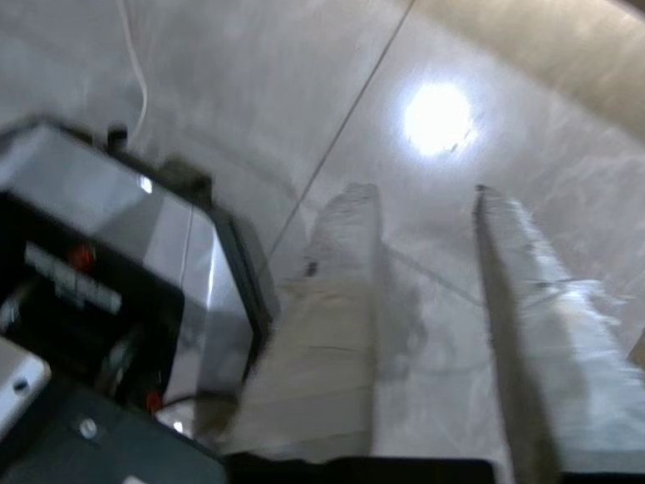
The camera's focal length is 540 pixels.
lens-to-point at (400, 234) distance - 797mm
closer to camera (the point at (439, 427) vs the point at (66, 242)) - the point at (66, 242)
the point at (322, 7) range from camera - 779mm
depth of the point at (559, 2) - 736mm
